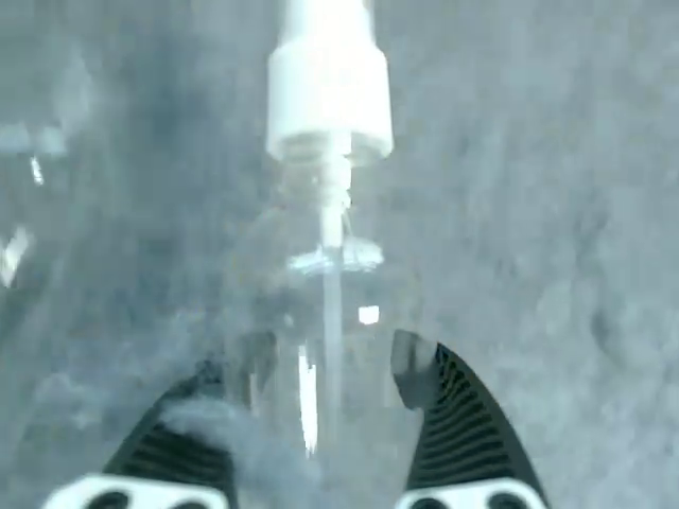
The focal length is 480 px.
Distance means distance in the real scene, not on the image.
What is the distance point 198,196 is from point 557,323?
133mm

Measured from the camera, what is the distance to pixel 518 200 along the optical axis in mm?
177

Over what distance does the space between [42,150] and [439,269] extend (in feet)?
0.44

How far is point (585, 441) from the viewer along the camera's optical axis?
0.17 metres

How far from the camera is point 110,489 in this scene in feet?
0.24

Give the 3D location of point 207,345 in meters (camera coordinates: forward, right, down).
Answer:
(0.149, -0.045, 0.028)

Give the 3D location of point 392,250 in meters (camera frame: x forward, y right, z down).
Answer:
(0.165, 0.014, -0.002)

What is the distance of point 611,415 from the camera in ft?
0.57

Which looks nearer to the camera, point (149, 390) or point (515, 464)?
point (515, 464)

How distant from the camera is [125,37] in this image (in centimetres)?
15.8

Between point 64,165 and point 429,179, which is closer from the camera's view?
point 64,165

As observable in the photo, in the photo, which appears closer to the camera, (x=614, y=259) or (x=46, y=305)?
(x=46, y=305)

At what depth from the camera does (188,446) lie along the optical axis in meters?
0.08

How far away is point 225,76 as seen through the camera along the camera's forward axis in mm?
162

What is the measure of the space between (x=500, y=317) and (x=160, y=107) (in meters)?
0.14

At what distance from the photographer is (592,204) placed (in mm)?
183

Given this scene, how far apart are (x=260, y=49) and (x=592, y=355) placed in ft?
0.53
